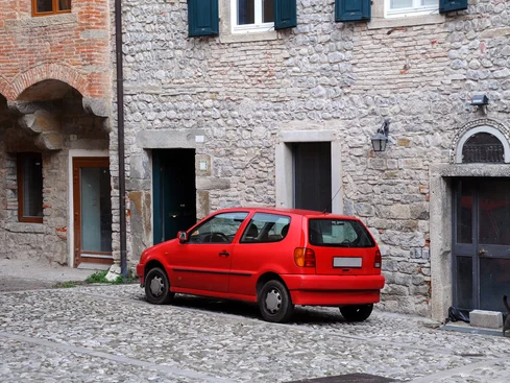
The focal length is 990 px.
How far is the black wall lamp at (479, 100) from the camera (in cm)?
1315.6
